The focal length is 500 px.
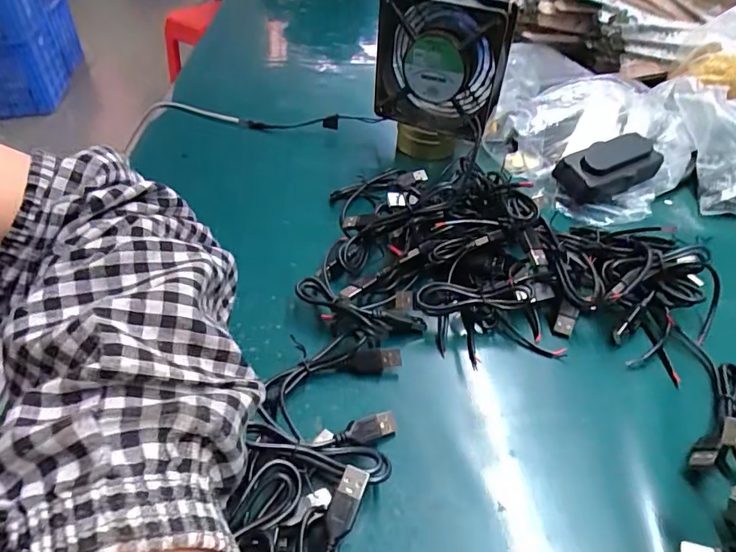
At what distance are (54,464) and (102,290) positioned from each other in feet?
0.288

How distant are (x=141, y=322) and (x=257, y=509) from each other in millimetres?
107

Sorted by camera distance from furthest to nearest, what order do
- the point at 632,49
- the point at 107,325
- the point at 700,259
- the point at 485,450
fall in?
the point at 632,49 > the point at 700,259 > the point at 485,450 > the point at 107,325

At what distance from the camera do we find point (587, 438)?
29.5 cm

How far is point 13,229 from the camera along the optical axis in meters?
0.245

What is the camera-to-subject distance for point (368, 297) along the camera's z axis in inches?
14.29

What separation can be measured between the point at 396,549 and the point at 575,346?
0.186 metres

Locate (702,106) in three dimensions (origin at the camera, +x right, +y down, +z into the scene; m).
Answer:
(0.353, -0.179, 0.529)

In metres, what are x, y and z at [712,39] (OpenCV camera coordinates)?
(0.424, -0.291, 0.618)

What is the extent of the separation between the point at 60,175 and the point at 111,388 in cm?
13.5

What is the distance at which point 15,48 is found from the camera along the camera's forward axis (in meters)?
2.173

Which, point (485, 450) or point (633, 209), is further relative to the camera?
point (633, 209)

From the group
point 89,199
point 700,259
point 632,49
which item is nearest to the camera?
point 89,199

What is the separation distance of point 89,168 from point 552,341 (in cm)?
30.7

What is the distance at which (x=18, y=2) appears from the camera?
6.719ft

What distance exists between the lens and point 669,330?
34.6 cm

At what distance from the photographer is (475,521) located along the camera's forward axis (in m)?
0.254

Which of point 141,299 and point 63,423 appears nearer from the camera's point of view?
point 63,423

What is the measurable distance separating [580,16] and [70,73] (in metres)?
2.537

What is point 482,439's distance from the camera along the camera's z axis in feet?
0.943

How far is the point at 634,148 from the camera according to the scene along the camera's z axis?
0.478 meters

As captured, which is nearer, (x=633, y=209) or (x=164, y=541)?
(x=164, y=541)

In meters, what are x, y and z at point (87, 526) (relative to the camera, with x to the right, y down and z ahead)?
(-0.083, 0.074, 0.148)
